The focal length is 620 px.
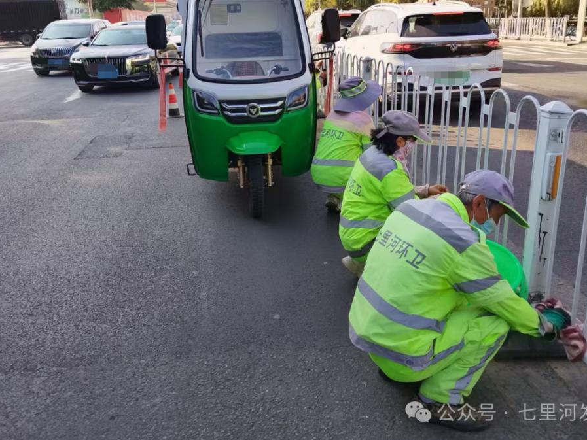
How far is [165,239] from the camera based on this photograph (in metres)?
5.42

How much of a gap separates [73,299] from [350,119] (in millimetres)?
2746

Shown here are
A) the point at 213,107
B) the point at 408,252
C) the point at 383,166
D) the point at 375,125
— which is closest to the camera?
the point at 408,252

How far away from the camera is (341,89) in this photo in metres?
5.70

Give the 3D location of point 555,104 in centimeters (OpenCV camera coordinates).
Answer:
(146, -65, 348)

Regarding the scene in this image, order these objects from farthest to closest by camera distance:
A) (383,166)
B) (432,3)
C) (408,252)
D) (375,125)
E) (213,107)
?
(432,3) > (375,125) > (213,107) > (383,166) > (408,252)

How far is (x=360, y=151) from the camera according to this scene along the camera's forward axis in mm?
5452

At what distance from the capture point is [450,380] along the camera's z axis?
113 inches

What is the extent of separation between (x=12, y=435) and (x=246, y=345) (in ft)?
4.27

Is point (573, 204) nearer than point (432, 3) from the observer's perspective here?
Yes

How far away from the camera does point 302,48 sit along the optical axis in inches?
237

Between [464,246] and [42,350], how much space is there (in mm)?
2515

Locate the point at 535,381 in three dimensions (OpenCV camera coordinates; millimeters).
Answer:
(1237, 826, 3194)

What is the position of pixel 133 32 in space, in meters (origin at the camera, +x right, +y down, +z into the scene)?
(-4.30, -5.03, 16.63)

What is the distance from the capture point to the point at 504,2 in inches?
1967

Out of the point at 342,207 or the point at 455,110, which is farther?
the point at 455,110

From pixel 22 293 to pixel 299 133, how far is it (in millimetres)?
2794

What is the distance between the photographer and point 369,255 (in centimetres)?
292

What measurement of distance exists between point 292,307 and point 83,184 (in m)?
4.13

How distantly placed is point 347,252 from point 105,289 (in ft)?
5.96

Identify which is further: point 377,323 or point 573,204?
point 573,204

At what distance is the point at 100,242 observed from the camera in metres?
5.40

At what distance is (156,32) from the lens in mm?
5978
